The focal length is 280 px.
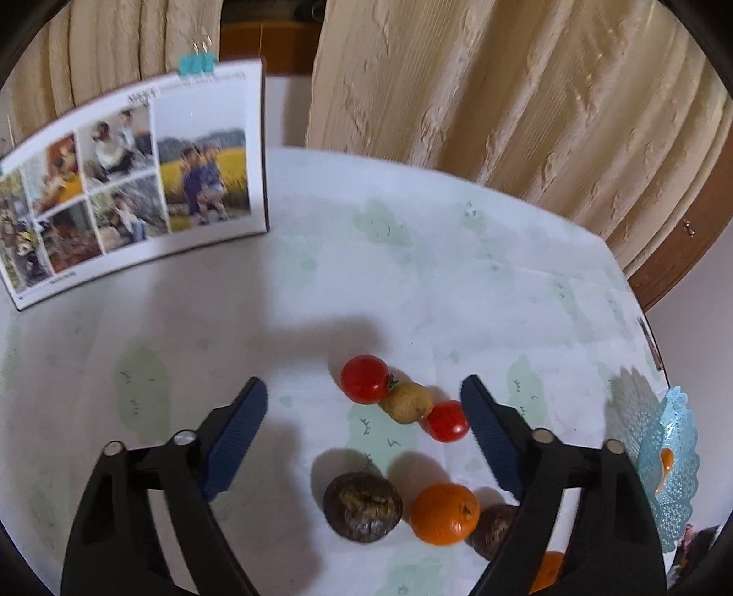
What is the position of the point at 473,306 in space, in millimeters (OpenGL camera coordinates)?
(92, -3, -225)

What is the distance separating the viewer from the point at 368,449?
0.148 meters

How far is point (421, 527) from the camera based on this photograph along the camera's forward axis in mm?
108

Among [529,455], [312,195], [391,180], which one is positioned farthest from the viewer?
[391,180]

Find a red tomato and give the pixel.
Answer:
(363, 379)

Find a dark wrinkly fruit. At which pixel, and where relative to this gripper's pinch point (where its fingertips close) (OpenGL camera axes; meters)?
(361, 507), offset (-0.001, -0.064, 0.020)

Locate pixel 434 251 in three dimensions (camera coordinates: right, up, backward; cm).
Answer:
(6.5, 4.7, -25.1)

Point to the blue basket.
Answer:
[673, 463]

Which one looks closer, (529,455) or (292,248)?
(529,455)

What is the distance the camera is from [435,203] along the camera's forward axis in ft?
0.953

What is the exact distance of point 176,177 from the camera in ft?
0.511

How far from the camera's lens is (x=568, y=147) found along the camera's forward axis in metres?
0.392

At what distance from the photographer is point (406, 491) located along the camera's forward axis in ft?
0.451

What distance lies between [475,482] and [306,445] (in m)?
0.111

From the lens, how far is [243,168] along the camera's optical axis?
179mm

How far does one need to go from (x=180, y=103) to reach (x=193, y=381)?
0.185 metres

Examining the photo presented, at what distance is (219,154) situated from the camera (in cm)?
16.3

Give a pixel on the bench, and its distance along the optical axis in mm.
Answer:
(320, 284), 205 mm

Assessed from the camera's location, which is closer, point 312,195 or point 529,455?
point 529,455

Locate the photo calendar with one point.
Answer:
(132, 184)

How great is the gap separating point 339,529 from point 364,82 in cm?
56.4

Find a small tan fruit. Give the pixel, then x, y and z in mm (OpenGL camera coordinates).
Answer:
[406, 402], at (24, -56, -149)

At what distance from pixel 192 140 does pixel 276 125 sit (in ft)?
1.396
